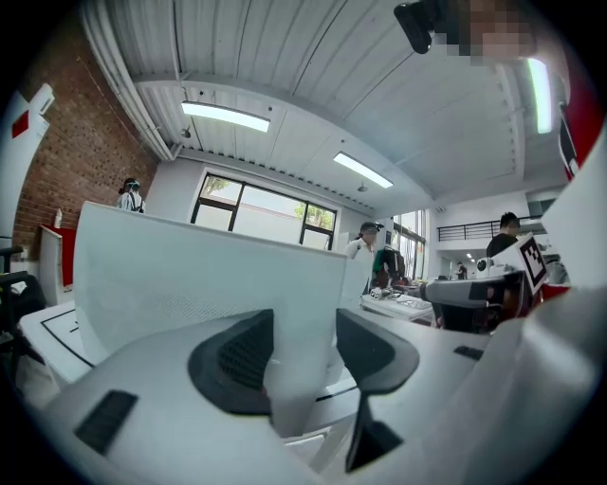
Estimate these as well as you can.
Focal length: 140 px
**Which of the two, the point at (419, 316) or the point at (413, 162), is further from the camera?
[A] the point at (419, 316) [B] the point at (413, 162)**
B

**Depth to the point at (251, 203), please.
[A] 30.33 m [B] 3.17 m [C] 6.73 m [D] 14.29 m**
B

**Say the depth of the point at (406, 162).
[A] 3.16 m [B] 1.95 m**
B

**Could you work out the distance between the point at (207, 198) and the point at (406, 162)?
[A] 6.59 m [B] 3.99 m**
B

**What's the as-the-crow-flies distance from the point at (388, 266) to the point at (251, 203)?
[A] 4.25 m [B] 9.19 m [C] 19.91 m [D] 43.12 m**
A

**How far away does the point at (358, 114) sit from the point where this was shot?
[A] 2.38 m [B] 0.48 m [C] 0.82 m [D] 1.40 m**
D

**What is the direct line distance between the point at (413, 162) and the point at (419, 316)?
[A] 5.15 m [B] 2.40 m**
B

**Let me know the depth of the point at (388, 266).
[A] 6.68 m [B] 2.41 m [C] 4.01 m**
C

